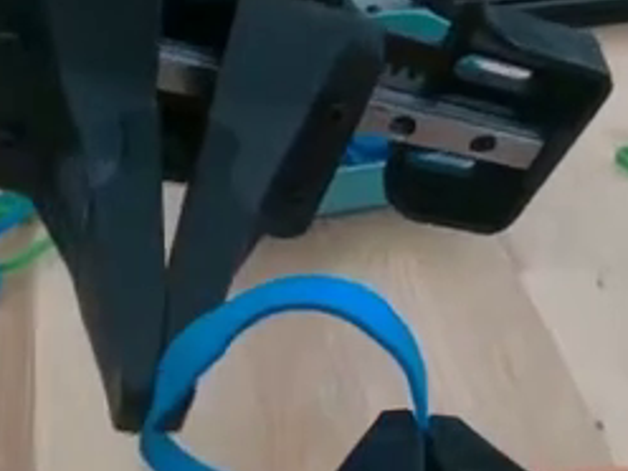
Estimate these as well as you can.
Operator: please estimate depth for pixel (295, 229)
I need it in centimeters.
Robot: Maybe 18.6 centimeters.
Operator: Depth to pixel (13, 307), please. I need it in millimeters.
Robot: Estimated at 393 millimeters.
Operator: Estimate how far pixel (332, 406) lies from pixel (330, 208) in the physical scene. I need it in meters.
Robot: They're about 0.117 meters apart.
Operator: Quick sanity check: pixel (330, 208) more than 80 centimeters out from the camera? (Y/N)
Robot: N
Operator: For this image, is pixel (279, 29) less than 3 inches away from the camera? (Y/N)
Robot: N
